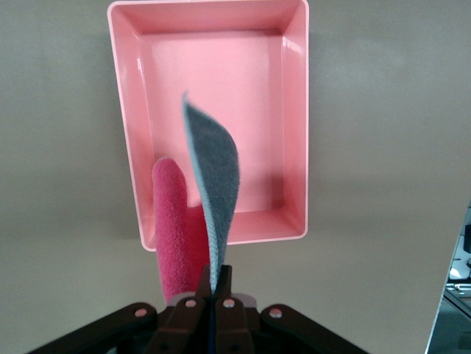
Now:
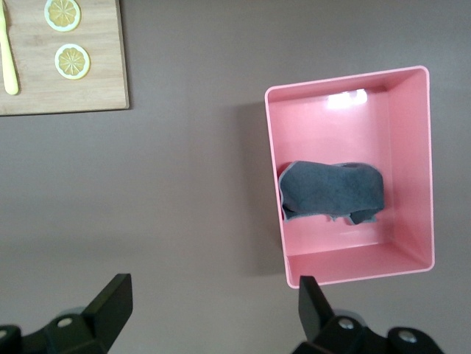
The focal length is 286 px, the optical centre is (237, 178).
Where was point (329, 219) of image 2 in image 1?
hidden
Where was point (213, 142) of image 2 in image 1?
[74, 79]
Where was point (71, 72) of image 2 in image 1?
out of view
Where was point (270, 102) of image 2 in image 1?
[140, 32]
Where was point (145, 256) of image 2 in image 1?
out of view
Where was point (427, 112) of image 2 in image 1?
[306, 56]
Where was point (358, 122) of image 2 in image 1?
[248, 70]
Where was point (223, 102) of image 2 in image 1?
[86, 29]
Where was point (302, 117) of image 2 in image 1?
[183, 58]
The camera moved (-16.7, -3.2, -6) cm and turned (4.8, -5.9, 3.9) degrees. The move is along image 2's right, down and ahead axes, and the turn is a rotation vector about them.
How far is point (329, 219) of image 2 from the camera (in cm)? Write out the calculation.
In image 1: hidden, so can't triangulate
Estimated depth ≈ 55.0 cm
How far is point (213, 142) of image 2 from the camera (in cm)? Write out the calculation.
In image 1: (74, 79)
Lens distortion: small
With the camera's turn undone = (74, 79) rotated by (-4.8, 5.9, -3.9) degrees = (109, 119)
Shift in x = 109 - 213 = -104 px
Pixels from centre = 109 - 237 = -128 px
Depth = (focal length × move right - pixels from centre × move ahead) / shift = (286 × (-16.7) - (-128) × (-6)) / (-104) = (-4776.2 - 768) / (-104) = -5544.2 / (-104) = 53.3 cm
